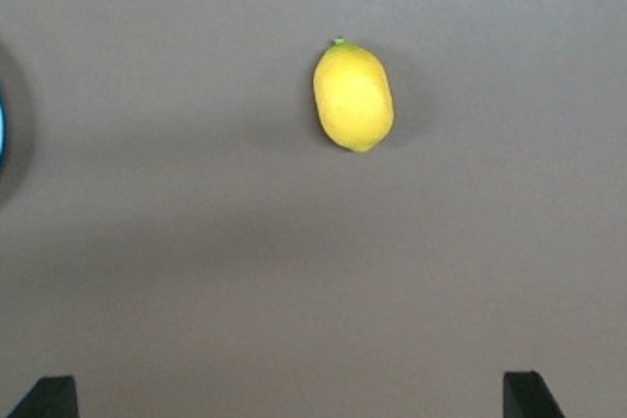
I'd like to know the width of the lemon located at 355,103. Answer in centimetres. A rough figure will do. 6 cm, roughly.
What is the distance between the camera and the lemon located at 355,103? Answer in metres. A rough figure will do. 0.55 m, roughly.
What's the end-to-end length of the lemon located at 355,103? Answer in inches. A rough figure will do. Approximately 3 in.
